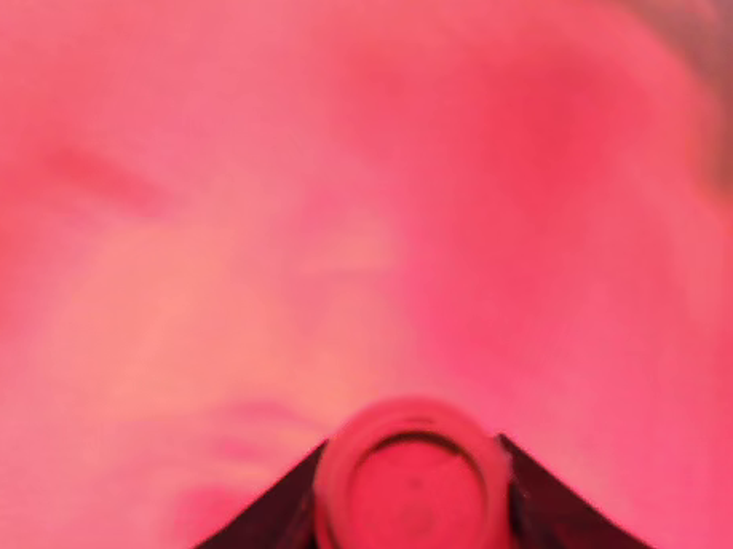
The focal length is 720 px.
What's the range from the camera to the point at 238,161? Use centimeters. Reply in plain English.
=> Around 21.2 cm.
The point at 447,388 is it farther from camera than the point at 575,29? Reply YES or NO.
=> NO
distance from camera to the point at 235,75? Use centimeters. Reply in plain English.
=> Maybe 22.8 cm.
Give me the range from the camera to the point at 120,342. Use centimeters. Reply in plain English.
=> 18.1 cm or so.
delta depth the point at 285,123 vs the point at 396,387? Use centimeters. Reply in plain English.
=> That's about 4.0 cm.
